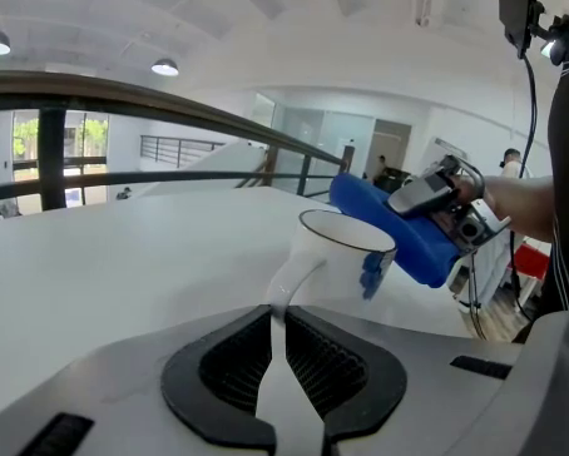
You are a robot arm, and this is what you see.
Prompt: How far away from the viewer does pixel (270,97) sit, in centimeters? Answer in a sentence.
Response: Pixel (270,97) has a depth from the camera of 425.7 centimeters.

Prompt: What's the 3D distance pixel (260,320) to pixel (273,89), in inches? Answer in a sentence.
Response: Pixel (260,320) and pixel (273,89) sit about 166.2 inches from each other.

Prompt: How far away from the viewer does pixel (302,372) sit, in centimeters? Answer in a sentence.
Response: In this image, the depth of pixel (302,372) is roughly 8.8 centimeters.

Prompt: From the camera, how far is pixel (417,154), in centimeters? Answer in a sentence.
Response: The camera sees pixel (417,154) at a depth of 359.3 centimeters.

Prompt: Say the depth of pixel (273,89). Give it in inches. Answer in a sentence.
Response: Along the camera's viewing axis, pixel (273,89) is 127.3 inches out.

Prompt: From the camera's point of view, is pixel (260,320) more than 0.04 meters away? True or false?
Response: True

